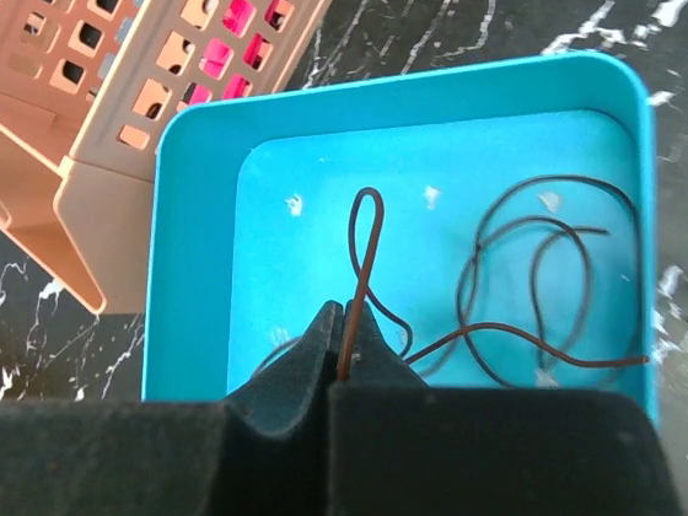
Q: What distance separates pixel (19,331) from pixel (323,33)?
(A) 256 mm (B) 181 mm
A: (A)
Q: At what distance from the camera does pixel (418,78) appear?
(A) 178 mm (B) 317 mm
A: (A)
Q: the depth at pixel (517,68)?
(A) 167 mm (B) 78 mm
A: (A)
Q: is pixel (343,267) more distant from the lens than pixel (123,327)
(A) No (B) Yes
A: (A)
